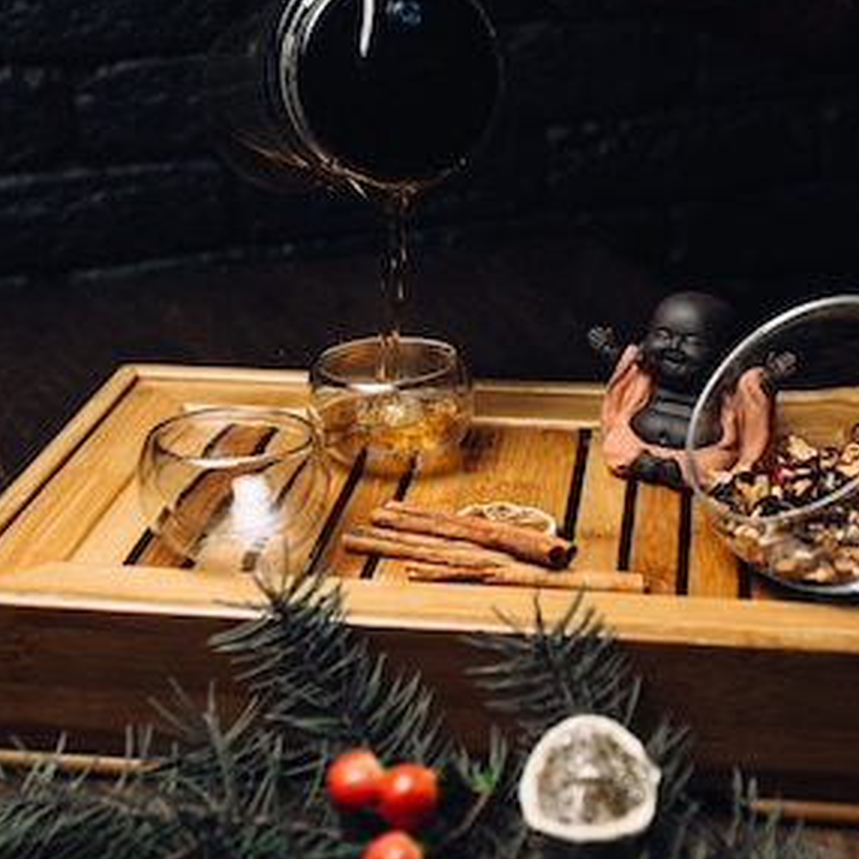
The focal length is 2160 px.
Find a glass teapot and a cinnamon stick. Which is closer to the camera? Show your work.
Glass teapot: at (358, 70), depth ≈ 83.4 cm
Cinnamon stick: at (524, 575), depth ≈ 75.6 cm
Depths: 75.6 < 83.4
Closer: cinnamon stick
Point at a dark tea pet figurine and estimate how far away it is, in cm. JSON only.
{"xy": [674, 394], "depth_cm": 85.1}
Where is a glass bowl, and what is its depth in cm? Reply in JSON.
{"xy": [839, 449], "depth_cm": 81.6}
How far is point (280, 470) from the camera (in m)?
0.777
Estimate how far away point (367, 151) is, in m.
0.850
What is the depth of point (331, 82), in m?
0.837
